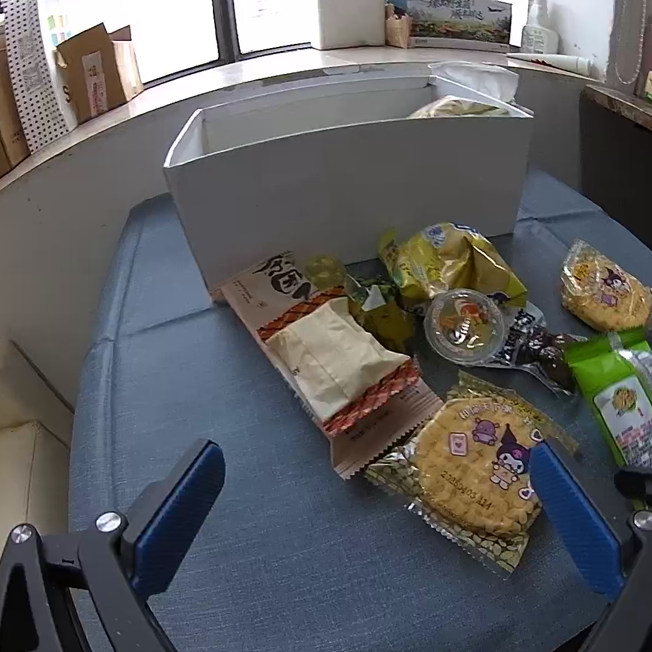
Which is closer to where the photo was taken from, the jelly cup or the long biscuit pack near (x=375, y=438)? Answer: The long biscuit pack.
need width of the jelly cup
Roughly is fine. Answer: Approx. 5 centimetres.
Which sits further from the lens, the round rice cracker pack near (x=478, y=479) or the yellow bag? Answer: The yellow bag.
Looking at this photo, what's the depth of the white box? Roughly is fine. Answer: Approx. 25 centimetres.
